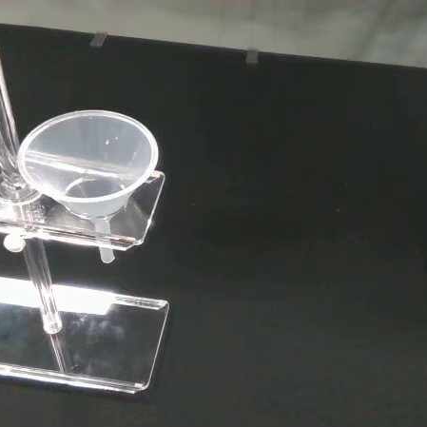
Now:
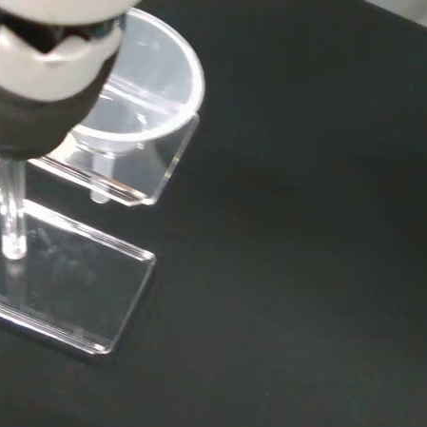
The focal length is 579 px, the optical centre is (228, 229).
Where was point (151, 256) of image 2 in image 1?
[165, 303]
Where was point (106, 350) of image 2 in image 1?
[144, 386]
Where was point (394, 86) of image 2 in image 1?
[341, 116]
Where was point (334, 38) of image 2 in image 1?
[280, 92]
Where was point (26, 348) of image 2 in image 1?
[79, 401]
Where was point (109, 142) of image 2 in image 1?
[98, 205]
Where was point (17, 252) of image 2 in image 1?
[55, 326]
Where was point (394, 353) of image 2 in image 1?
[392, 333]
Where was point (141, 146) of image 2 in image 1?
[125, 205]
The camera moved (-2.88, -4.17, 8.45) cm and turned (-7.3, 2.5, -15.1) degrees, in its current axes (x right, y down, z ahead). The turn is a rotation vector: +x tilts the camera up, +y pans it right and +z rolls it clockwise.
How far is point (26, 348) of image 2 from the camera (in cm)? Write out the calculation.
Match in image 1: (79, 401)
Lens distortion: small
Without the rotation = (79, 401) rotated by (7.3, -2.5, 15.1) degrees = (26, 279)
Parallax in y = 279 - 348 = -69 px
Pixels from centre = 279 - 229 = 50 px
Depth = (focal length × move down - pixels from centre × move ahead) / parallax = (579 × (-4.17) - 50 × 8.45) / (-69) = (-2414.43 - 422.5) / (-69) = -2836.93 / (-69) = 41.1 cm
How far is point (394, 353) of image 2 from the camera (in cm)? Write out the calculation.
Match in image 1: (392, 333)
Lens distortion: small
Without the rotation = (392, 333) rotated by (7.3, -2.5, 15.1) degrees = (340, 293)
Parallax in y = 293 - 353 = -60 px
Pixels from centre = 293 - 229 = 64 px
Depth = (focal length × move down - pixels from centre × move ahead) / parallax = (579 × (-4.17) - 64 × 8.45) / (-60) = (-2414.43 - 540.8) / (-60) = -2955.23 / (-60) = 49.3 cm
